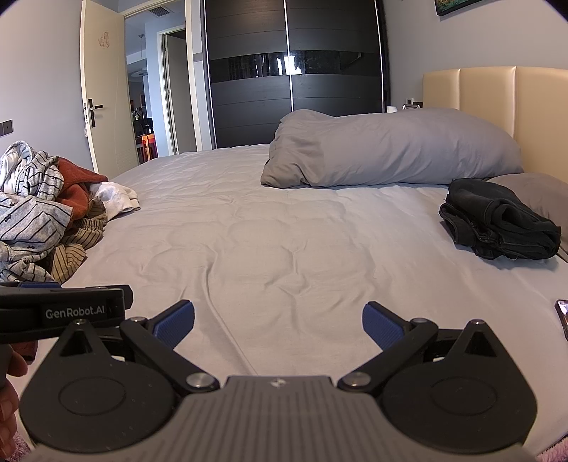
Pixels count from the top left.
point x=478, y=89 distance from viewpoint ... 0.901 metres
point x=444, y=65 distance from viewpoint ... 1.213 metres
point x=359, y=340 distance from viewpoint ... 0.269 metres
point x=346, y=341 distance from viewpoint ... 0.270 metres
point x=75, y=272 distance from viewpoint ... 0.412 metres
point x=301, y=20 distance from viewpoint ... 1.897 metres
